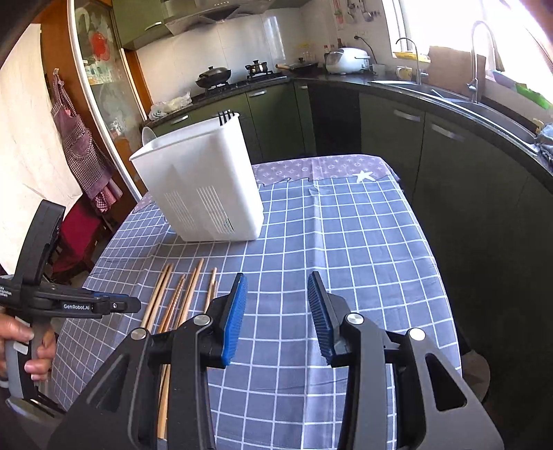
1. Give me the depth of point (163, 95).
62.4 in
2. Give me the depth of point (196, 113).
55.1 in
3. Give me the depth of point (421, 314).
6.3 in
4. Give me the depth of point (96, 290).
10.8 in
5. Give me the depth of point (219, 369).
6.6 in
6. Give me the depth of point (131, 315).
9.0 in
